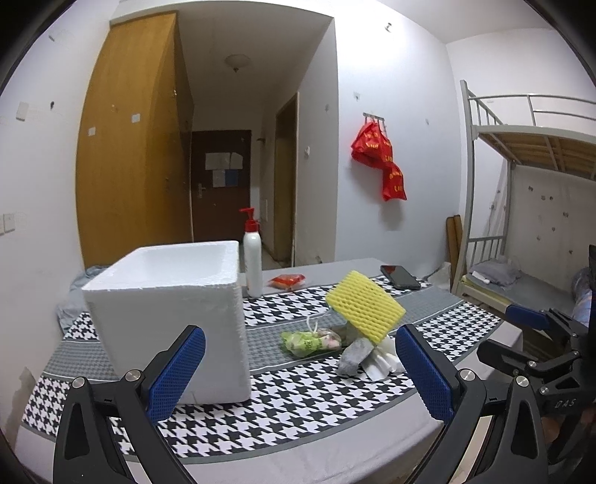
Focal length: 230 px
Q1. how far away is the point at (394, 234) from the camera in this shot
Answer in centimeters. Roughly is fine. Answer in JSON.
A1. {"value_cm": 178}

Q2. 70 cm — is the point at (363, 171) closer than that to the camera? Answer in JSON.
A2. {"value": false}

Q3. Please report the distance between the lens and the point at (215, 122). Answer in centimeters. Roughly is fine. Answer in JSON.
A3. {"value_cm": 323}

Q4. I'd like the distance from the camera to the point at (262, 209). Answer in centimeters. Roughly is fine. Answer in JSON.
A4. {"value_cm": 374}

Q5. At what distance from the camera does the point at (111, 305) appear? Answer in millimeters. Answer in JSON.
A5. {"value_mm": 165}

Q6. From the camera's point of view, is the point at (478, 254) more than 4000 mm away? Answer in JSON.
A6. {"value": false}

